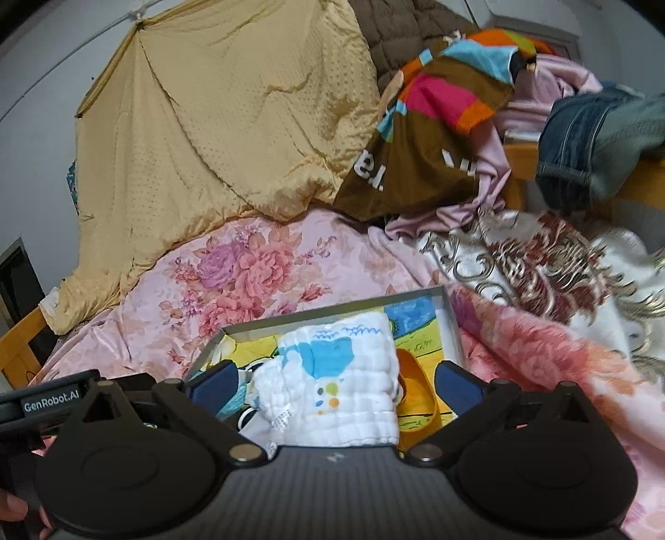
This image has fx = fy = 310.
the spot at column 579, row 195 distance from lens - 237 mm
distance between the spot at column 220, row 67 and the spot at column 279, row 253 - 778 mm
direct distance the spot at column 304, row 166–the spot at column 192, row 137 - 430 mm
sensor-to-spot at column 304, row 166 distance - 699 mm
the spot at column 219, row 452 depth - 55 mm
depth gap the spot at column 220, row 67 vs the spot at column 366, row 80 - 215 mm
